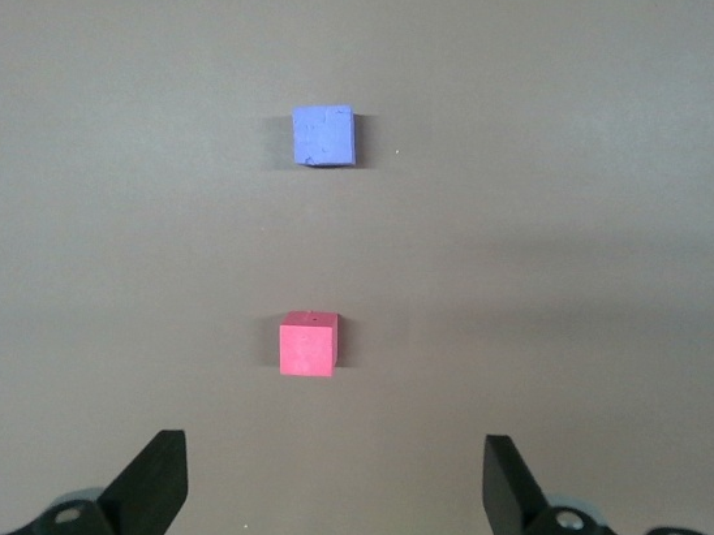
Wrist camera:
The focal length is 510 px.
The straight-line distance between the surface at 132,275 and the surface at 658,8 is 26.8 in.
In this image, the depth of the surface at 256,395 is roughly 25.4 in.
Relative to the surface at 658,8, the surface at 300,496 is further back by 4.8 in.
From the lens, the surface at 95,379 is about 25.8 in away.
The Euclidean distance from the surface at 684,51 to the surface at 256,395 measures 25.3 in.
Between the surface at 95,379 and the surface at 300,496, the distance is 12.1 in.
